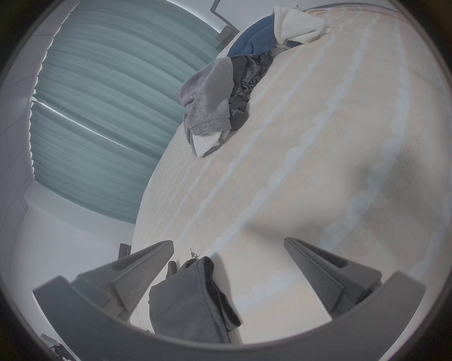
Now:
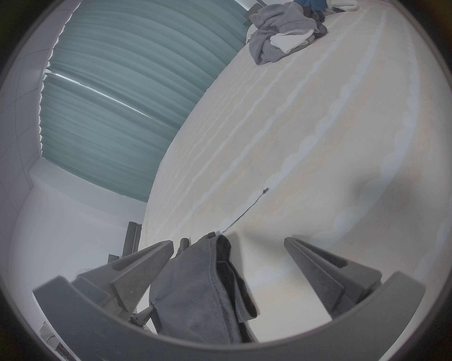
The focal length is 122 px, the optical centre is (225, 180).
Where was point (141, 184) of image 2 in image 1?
[129, 207]
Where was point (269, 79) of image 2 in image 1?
[184, 189]
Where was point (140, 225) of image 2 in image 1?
[130, 246]
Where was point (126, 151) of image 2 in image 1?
[112, 179]
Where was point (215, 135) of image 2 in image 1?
[160, 221]
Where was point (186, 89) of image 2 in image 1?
[162, 121]
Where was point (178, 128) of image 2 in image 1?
[158, 157]
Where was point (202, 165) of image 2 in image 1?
[153, 243]
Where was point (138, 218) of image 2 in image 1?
[128, 240]
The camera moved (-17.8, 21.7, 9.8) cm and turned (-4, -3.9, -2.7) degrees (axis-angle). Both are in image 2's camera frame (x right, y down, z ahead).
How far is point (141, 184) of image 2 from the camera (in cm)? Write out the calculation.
In image 1: (129, 207)
Lens distortion: too large to triangulate
Depth by eye ≈ 191.1 cm
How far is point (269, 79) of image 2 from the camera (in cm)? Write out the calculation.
In image 1: (184, 189)
Lens distortion: too large to triangulate
Depth by eye ≈ 20.9 cm
